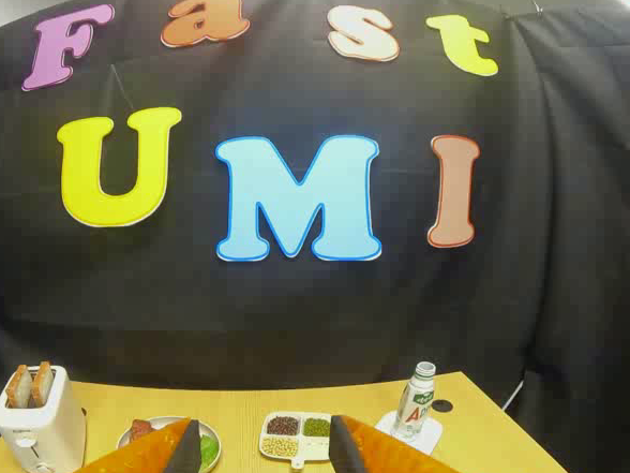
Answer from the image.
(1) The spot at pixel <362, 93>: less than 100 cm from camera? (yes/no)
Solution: Yes
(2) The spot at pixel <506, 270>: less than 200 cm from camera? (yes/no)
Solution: Yes
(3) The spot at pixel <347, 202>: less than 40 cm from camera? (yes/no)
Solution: No
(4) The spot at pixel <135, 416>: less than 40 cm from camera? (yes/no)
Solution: No
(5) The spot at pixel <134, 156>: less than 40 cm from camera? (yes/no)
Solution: No
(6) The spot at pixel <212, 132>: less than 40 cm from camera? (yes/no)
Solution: No
